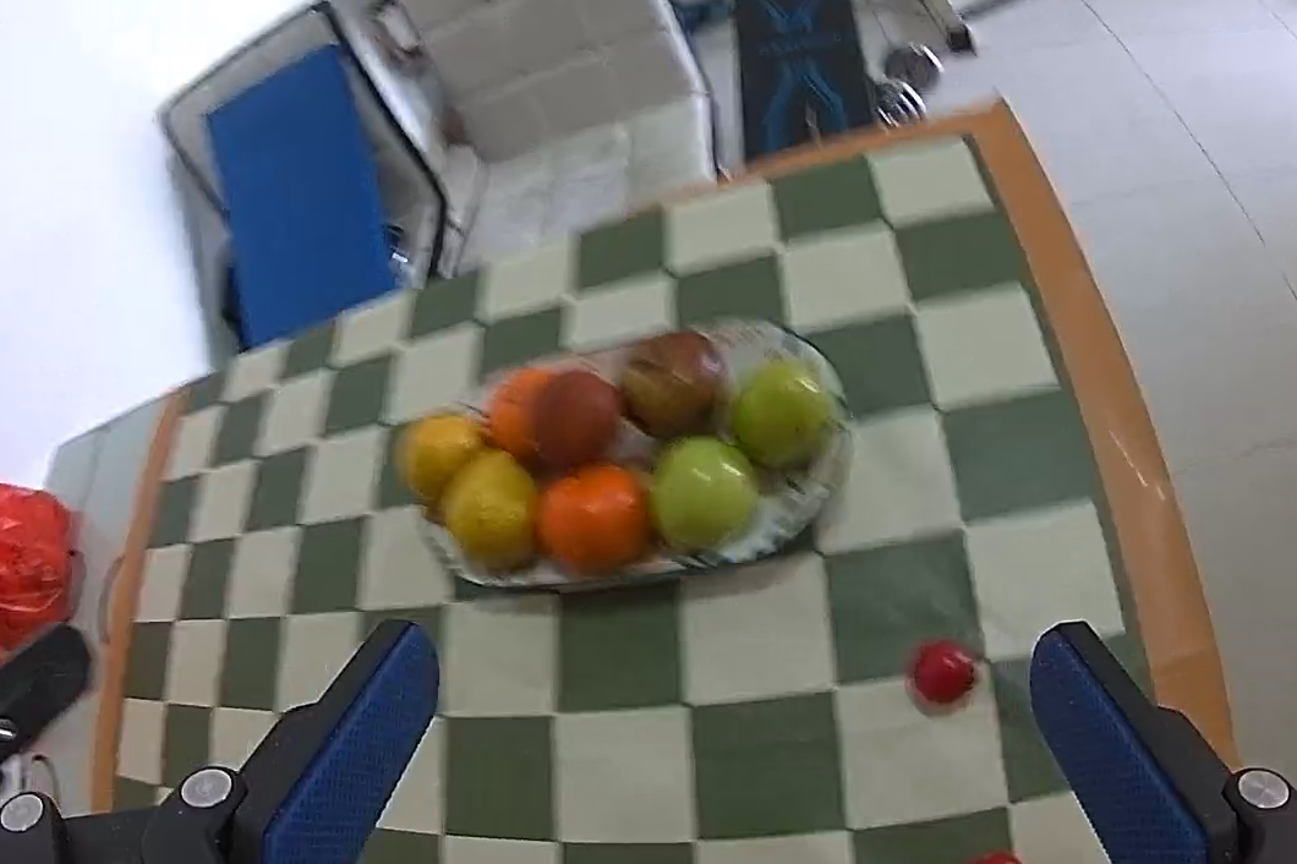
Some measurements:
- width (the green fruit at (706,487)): 5 centimetres
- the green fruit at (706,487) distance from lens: 38 centimetres
